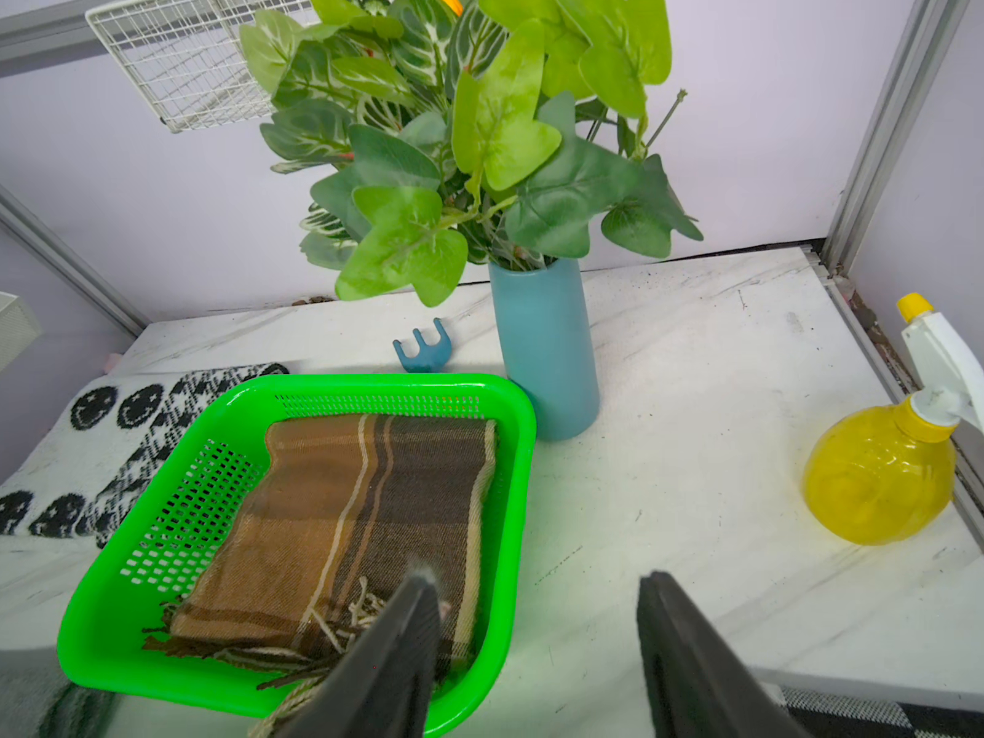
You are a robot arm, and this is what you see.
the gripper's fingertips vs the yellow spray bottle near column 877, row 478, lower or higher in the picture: lower
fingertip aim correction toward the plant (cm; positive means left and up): [+1, +9]
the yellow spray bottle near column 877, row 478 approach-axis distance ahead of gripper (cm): 18
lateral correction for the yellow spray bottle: right
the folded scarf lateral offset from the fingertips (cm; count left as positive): +17
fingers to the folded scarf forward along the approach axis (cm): 23
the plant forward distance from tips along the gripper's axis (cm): 15
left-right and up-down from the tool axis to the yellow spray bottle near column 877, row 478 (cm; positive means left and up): [-26, -12]
